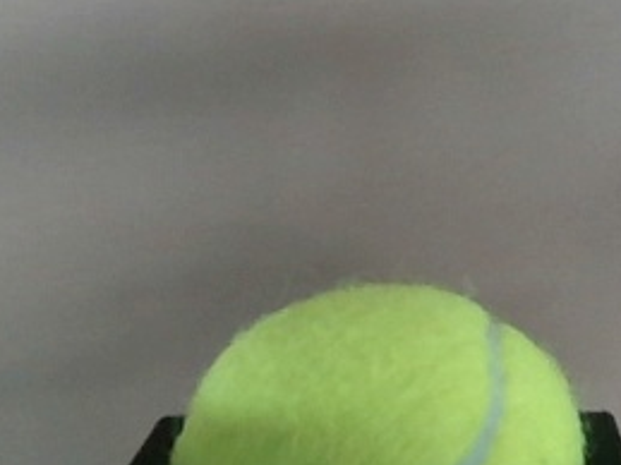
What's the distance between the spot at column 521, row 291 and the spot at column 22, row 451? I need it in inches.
6.0 in.
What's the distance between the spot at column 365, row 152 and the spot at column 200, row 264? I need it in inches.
2.2 in.
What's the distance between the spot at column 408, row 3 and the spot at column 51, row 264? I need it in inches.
4.8 in.
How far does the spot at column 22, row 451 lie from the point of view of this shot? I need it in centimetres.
29.4 cm.
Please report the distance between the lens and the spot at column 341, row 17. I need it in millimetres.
234 mm.
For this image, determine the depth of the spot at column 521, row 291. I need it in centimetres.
25.2 cm.
